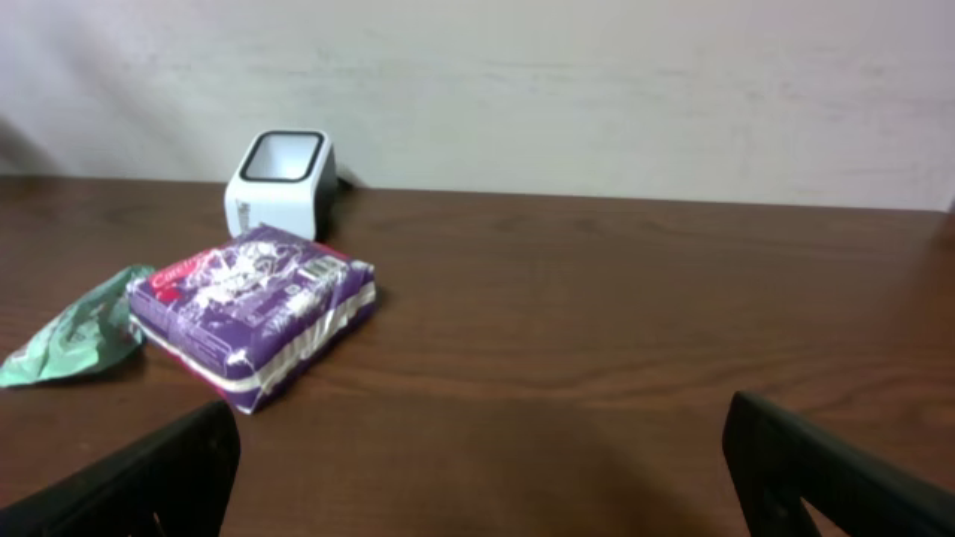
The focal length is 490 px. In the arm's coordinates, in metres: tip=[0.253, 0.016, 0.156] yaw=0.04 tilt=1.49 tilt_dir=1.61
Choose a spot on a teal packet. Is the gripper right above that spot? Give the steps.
Teal packet: at (84, 342)
Spot straight below the gripper: below the image
Offset right in the image ~ -0.245 m
Offset up in the image ~ 0.173 m
Image right, in the arm's axes = (cos(yaw), sin(yaw)) = (cos(0.04), sin(0.04)) = (0.999, 0.040)
Image up, in the arm's axes = (-sin(yaw), cos(yaw)) = (-0.040, 0.999)
Move = offset right * image right + offset up * image up = -0.245 * (0.999, 0.040) + 0.173 * (-0.040, 0.999) = (-0.252, 0.163) m
New position = tip + move = (0.253, 0.016) + (-0.252, 0.163) = (0.001, 0.179) m
Distance to move = sqrt((-0.252)**2 + 0.163**2) = 0.300 m
Lined up (within 0.02 m)? 0.300 >= 0.02, so no
